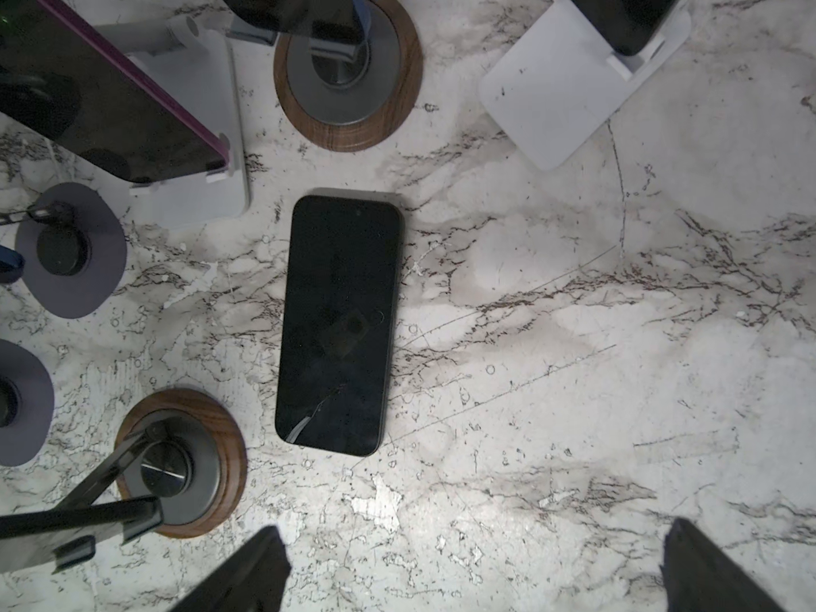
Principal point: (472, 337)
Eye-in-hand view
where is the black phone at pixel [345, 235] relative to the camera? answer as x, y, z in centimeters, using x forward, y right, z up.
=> 23.5, -7.0, 5.4
